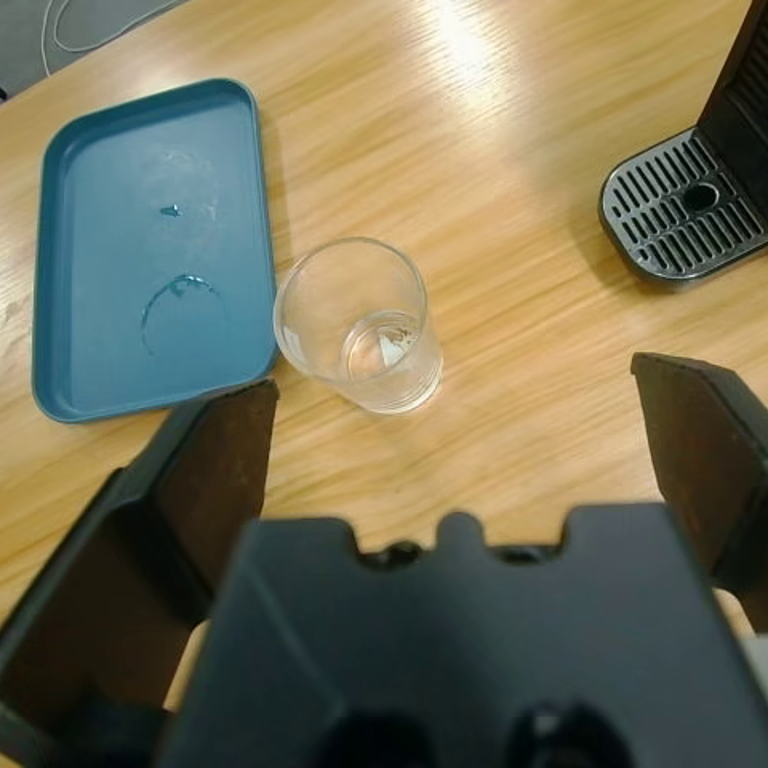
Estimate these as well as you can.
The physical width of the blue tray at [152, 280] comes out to 16.8 centimetres.
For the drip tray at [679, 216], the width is 7.6 centimetres.
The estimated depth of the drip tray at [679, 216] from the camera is 26.7 centimetres.
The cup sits 30.3 centimetres from the camera.
